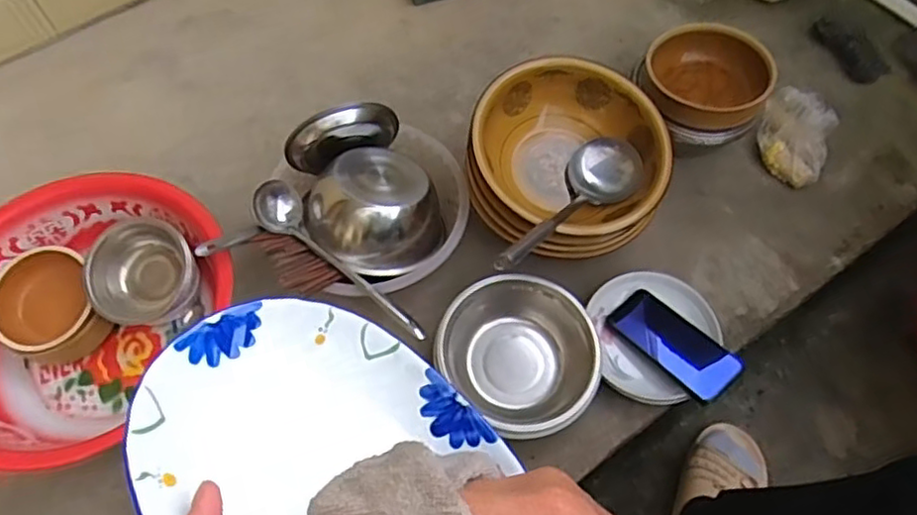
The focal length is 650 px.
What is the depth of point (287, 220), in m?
0.75
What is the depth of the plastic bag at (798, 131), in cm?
96.1
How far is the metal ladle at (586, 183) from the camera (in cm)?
80.9
